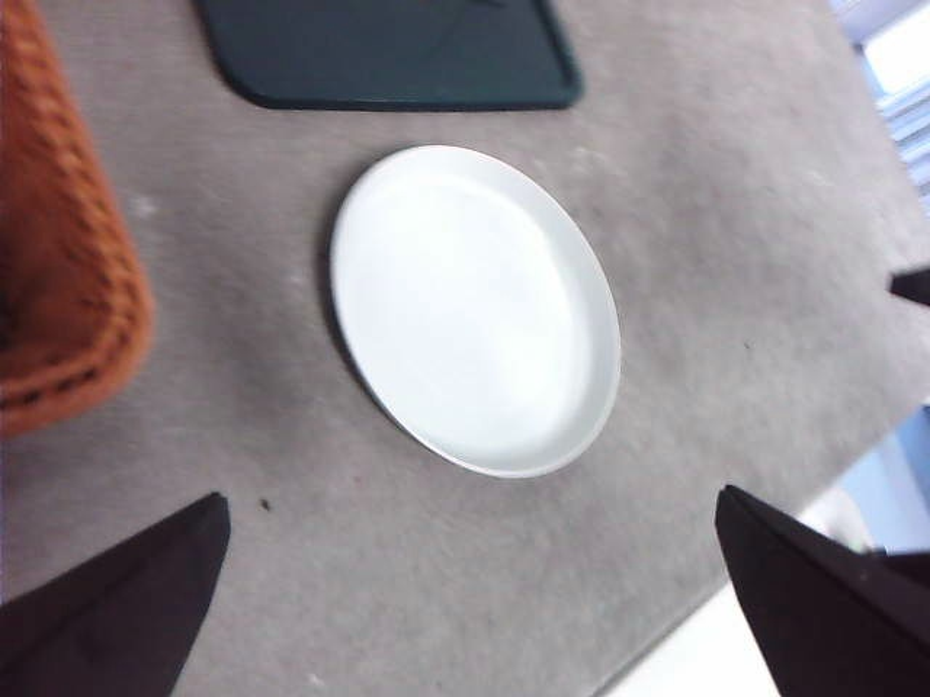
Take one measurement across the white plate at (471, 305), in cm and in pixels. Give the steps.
Physical size ≈ 19.0 cm
Edges: (375, 163), (573, 459)
Size in pixels = √((573 - 375)² + (459 - 163)²) = 356 px
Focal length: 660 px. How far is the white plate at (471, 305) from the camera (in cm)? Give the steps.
Depth = focal length · physical size / size in pixels = 660 · 19.0 / 356 = 35.2 cm
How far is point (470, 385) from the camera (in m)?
0.352
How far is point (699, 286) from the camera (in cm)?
50.9
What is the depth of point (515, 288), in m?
0.392
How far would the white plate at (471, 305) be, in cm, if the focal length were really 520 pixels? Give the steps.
Depth = focal length · physical size / size in pixels = 520 · 19.0 / 356 = 27.8 cm
